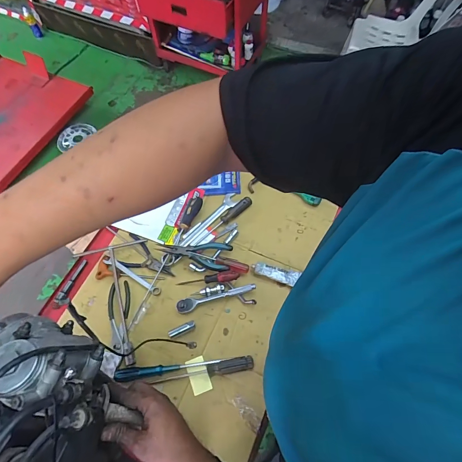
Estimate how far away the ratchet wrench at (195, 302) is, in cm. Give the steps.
Opposite edges: (176, 309), (253, 283)
Real size parallel to the image plane: about 19.9 cm
Apparent size = sqrt((253 - 176)^2 + (309 - 283)^2) = 81 px
Focal length: about 310 px
Depth = focal length * real size / apparent size = 310 * 19.9 / 81 = 76.2 cm
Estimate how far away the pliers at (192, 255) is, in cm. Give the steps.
Opposite edges: (160, 249), (232, 247)
Real size parallel to the image plane: about 18.5 cm
Apparent size = sqrt((232 - 160)^2 + (249 - 247)^2) = 72 px
Depth = focal length * real size / apparent size = 310 * 18.5 / 72 = 79.7 cm
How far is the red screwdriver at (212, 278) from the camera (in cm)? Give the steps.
Opposite edges: (177, 285), (239, 273)
Real size parallel to the image plane: about 15.8 cm
Apparent size = sqrt((239 - 177)^2 + (285 - 273)^2) = 63 px
Depth = focal length * real size / apparent size = 310 * 15.8 / 63 = 77.7 cm
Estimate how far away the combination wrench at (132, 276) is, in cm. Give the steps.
Opposite edges: (103, 257), (160, 293)
Real size parallel to the image plane: about 17.0 cm
Apparent size = sqrt((160 - 103)^2 + (293 - 257)^2) = 67 px
Depth = focal length * real size / apparent size = 310 * 17.0 / 67 = 78.7 cm
